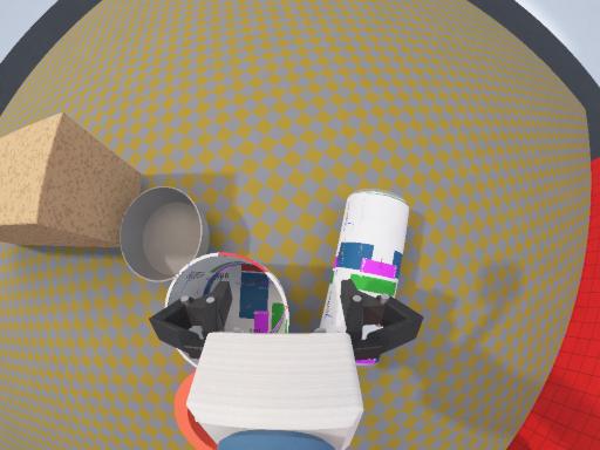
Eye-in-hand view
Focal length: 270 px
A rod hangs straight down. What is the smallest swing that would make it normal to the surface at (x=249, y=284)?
0 degrees
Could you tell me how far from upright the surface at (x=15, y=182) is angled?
90 degrees
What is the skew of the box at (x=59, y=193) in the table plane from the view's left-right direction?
2 degrees
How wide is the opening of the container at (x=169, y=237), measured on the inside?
0.075 m
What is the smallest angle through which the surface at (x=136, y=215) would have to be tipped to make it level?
84 degrees
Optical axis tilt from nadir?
11 degrees
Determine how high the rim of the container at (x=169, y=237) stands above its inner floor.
0.033 m
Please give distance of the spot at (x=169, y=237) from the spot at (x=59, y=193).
0.112 m
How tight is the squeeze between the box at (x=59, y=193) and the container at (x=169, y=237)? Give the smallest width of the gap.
0.007 m
